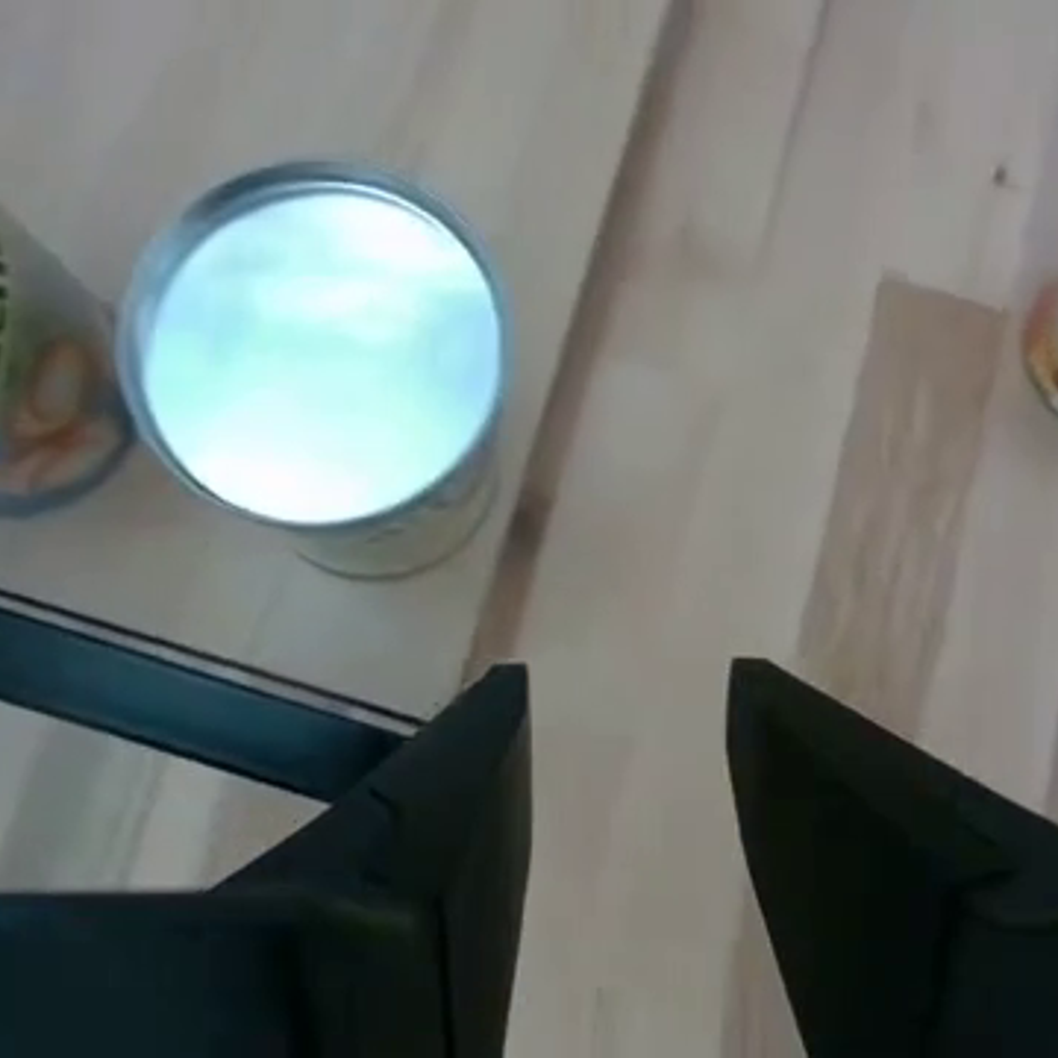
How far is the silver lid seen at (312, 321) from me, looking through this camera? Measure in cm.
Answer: Its depth is about 17.0 cm.
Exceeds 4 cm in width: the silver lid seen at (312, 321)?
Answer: Yep.
